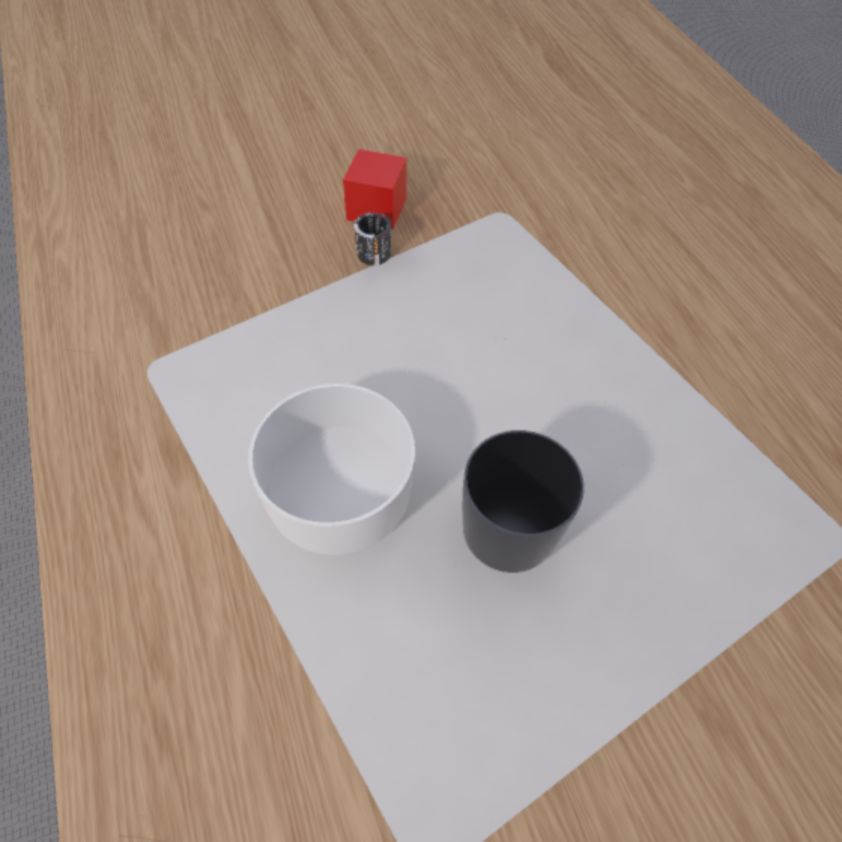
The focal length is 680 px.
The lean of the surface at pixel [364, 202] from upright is 0°.
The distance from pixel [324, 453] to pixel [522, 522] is 16.2 centimetres.
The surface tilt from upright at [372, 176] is 88°.
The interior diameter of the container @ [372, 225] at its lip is 2.7 centimetres.
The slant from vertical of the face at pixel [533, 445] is 2°.
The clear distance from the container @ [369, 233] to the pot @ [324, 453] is 18.2 centimetres.
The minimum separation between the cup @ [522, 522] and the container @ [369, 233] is 25.5 centimetres.
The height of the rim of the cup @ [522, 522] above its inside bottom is 7.2 centimetres.
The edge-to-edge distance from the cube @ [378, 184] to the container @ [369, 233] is 2.2 centimetres.
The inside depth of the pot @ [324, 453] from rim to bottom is 5.2 centimetres.
